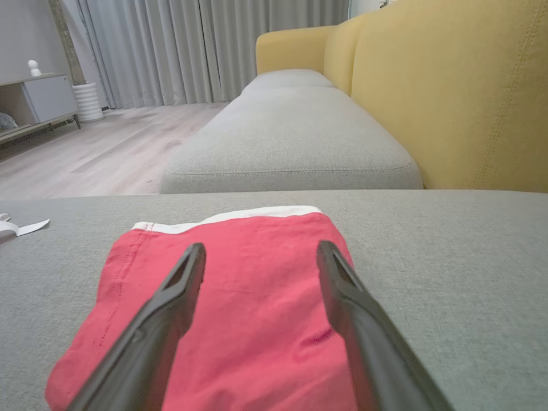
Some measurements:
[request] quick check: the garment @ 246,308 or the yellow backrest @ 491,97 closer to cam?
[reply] garment
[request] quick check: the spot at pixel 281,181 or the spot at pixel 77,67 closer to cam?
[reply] spot at pixel 281,181
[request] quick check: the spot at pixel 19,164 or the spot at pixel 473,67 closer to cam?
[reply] spot at pixel 473,67
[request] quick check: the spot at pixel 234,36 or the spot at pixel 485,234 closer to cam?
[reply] spot at pixel 485,234
